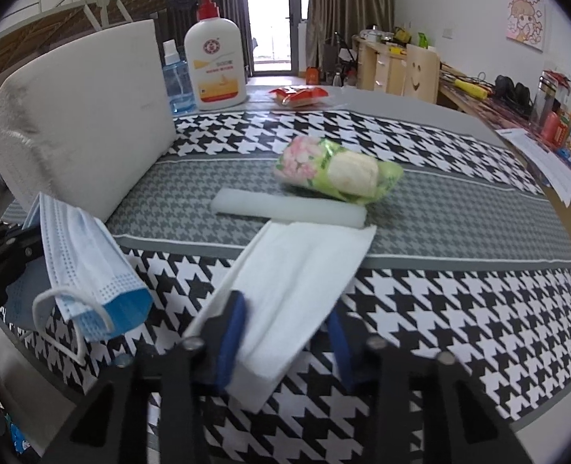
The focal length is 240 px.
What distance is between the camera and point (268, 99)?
1.108 ft

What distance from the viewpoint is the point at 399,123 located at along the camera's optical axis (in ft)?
0.927

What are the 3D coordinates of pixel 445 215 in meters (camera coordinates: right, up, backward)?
(0.134, 0.014, -0.170)

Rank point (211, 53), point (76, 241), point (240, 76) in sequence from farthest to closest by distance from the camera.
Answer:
point (240, 76) > point (211, 53) > point (76, 241)

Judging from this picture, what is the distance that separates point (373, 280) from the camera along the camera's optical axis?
13.6 cm

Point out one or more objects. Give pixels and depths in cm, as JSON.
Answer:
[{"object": "white foam strip", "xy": [287, 209], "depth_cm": 16.4}, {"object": "flowered green packet", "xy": [338, 172], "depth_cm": 14.5}, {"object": "blue bottle", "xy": [176, 81], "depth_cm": 29.7}, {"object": "red snack pack", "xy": [299, 95], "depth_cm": 28.9}, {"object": "lotion pump bottle", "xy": [214, 65], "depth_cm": 26.7}, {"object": "folded white tissue", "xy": [303, 270], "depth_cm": 13.6}]

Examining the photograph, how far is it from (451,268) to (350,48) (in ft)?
10.915

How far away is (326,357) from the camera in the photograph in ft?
0.357

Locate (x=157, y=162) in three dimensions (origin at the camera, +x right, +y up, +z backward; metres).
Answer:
(-0.141, 0.077, -0.234)

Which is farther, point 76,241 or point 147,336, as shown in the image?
point 147,336

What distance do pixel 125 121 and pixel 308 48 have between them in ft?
11.436

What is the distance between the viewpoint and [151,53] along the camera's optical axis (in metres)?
0.169

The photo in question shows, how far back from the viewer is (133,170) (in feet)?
0.657

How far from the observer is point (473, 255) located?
0.143m

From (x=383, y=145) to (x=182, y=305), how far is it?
0.244 metres

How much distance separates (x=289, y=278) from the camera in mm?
133

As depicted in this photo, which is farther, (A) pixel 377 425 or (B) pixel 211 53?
(B) pixel 211 53

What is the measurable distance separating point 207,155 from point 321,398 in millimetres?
231
